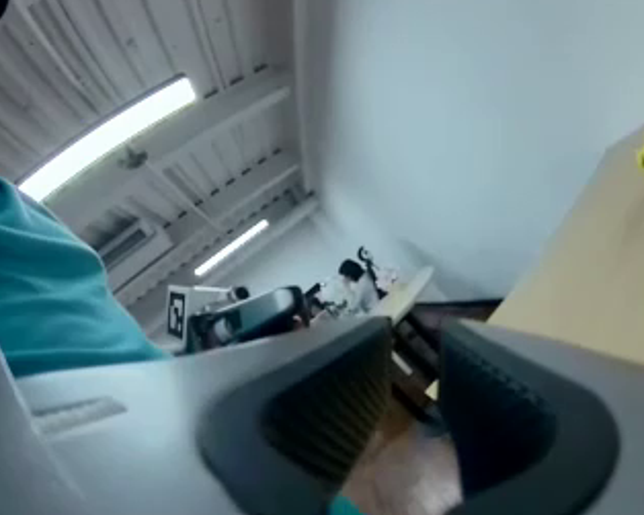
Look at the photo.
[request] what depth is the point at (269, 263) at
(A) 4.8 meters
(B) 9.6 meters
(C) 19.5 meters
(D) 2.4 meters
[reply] (A)
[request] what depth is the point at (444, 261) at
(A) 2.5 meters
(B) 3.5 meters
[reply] (A)
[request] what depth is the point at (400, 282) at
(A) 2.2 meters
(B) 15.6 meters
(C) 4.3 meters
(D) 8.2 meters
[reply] (A)
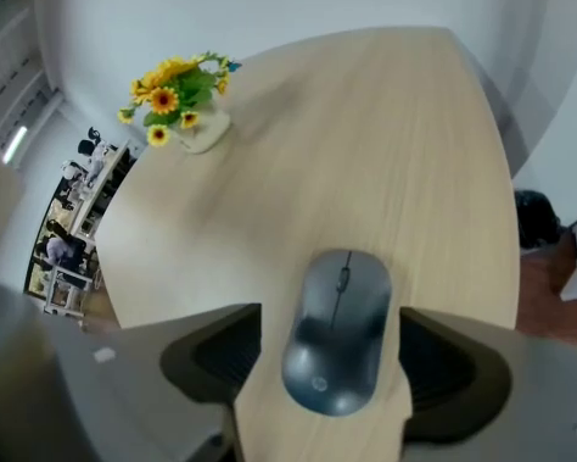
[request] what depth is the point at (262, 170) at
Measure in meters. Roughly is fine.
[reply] 0.2 meters.
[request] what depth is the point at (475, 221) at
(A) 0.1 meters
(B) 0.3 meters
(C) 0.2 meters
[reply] (A)
